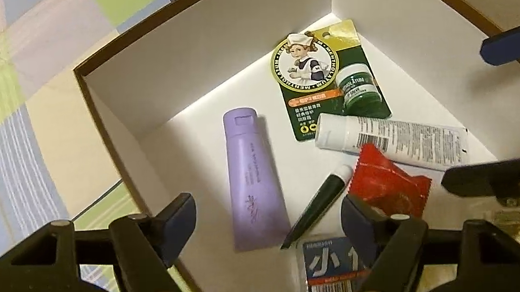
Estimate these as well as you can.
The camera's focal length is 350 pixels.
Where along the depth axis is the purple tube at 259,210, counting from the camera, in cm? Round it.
Roughly 26 cm.
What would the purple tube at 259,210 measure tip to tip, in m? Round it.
I'd say 0.11 m.
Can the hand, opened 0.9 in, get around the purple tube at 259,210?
no
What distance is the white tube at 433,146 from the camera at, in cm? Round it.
Close to 28 cm.
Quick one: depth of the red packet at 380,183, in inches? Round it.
Maybe 10 in.
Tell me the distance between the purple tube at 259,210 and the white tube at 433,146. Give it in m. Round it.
They're about 0.15 m apart.
